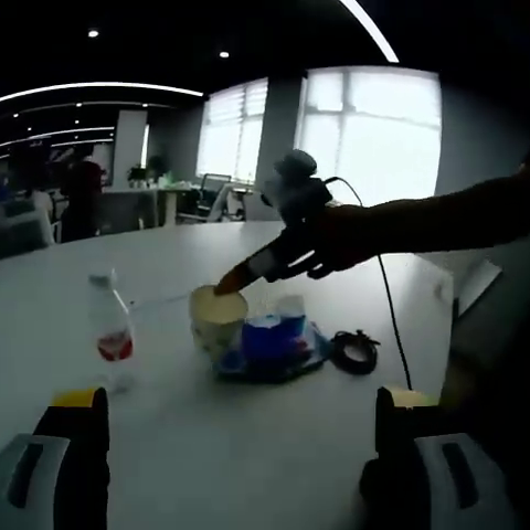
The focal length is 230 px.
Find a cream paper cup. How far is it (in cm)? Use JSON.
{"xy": [218, 317], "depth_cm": 26.7}
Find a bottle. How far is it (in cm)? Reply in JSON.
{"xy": [110, 319], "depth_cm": 23.9}
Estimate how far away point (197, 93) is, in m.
3.652
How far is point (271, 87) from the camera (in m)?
2.658
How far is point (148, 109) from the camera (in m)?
4.070
